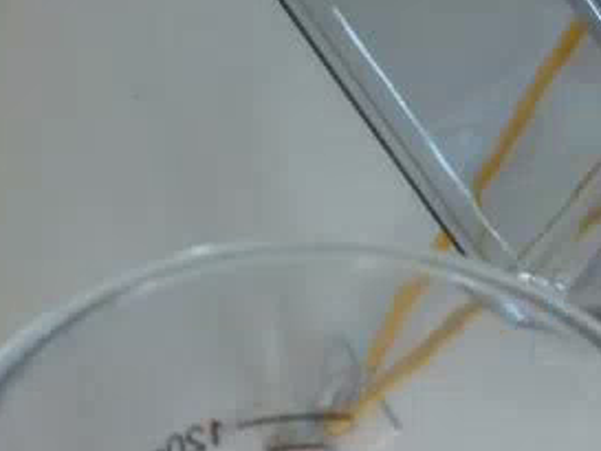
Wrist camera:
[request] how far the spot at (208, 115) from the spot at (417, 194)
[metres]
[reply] It's about 0.139 m.
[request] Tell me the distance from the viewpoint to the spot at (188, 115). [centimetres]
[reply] Approximately 80.9 cm.
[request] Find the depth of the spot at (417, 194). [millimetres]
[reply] Its depth is about 835 mm.
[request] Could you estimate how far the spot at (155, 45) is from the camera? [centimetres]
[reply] Somewhere near 80.9 cm.
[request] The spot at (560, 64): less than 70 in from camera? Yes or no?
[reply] yes
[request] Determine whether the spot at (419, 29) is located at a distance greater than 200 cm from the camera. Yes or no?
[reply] no
